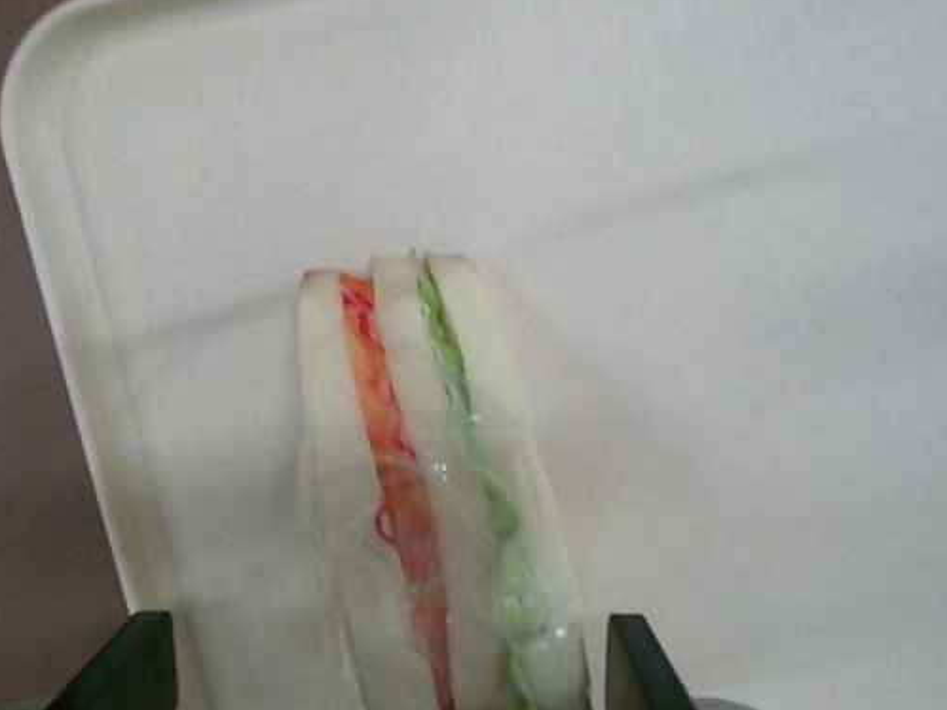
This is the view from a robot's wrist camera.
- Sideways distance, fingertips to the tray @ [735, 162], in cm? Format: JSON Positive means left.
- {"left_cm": -8.9}
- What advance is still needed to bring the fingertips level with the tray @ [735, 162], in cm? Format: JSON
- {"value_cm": 5.3}
